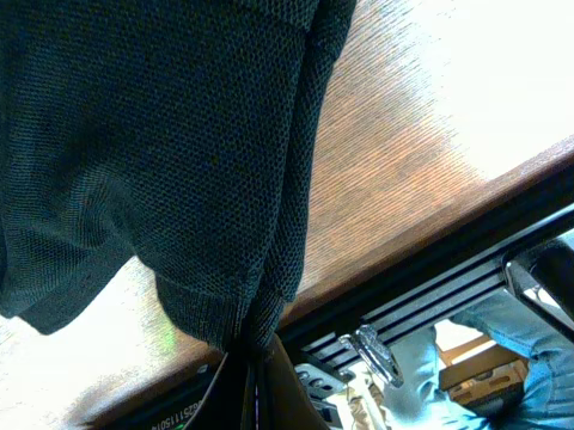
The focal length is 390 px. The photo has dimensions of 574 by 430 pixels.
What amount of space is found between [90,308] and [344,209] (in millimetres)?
137

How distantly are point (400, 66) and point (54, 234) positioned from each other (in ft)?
0.44

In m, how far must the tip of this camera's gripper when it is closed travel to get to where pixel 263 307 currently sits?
0.01

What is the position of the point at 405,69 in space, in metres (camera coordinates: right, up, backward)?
(0.043, 0.053, -0.145)

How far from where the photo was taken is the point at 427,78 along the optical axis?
0.15 metres

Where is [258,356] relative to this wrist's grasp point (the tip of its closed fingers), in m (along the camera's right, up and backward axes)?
(0.002, 0.005, 0.016)

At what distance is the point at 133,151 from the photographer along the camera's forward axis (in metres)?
0.10

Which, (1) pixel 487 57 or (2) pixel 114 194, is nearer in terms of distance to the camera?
(2) pixel 114 194

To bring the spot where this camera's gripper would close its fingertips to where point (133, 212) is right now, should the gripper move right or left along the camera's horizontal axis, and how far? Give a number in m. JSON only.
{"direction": "left", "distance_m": 0.034}

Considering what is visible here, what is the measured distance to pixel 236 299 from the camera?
92 millimetres

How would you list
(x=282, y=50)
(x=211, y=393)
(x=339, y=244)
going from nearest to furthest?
(x=211, y=393)
(x=282, y=50)
(x=339, y=244)

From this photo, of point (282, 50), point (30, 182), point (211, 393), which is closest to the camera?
point (211, 393)

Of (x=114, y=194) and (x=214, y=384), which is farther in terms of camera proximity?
(x=114, y=194)

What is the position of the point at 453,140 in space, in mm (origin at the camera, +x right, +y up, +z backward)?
(74, 33, -177)

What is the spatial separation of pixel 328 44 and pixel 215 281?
62 millimetres

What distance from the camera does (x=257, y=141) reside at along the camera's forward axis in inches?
3.50

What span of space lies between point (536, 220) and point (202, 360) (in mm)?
214

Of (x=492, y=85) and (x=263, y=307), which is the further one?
(x=492, y=85)

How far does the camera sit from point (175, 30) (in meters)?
0.09

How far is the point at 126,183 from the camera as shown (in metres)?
0.10

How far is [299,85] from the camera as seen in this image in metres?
0.09

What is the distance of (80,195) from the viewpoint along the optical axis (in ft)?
0.35

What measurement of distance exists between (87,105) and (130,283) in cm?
11.0

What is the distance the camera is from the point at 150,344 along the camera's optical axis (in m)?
0.23

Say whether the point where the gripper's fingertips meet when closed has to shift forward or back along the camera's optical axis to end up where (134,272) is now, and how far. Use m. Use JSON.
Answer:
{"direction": "forward", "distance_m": 0.086}

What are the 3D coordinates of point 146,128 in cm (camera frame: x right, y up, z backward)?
(-3.5, 2.1, -9.3)
